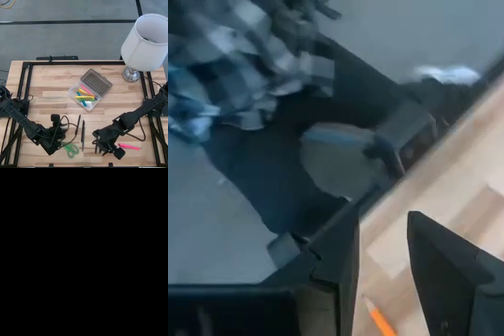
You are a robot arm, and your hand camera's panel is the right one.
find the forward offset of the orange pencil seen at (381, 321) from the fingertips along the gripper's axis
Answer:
7.4 cm.
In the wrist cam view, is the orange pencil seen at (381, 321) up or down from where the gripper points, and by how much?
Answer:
12.8 cm down.
